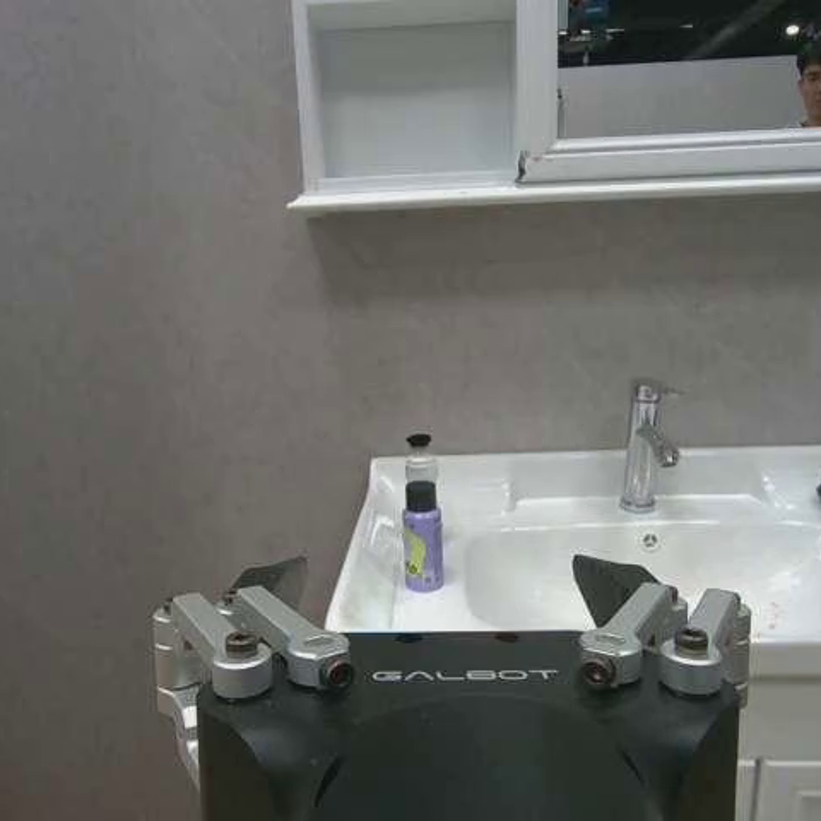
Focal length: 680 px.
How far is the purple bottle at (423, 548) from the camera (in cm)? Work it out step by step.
Real size ≈ 12.2 cm
Opposite edges: (423, 481), (423, 590)
Size in the image = 590 − 481 = 109 px
Depth = focal length × real size ÷ size in the image = 680 × 12.2 ÷ 109 = 76.1 cm
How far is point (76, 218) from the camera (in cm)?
96.9
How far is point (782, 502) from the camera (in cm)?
95.0
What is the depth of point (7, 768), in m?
1.231
